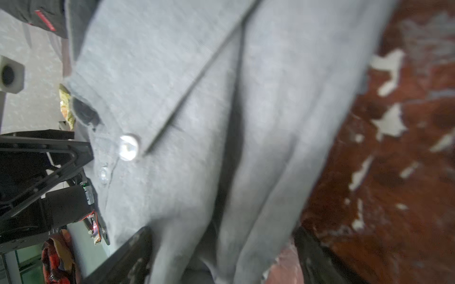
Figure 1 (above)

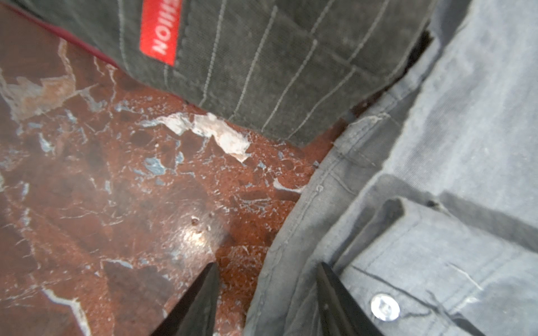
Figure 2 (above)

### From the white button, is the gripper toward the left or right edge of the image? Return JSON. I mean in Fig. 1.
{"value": "right"}

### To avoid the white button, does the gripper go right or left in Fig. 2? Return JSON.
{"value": "left"}

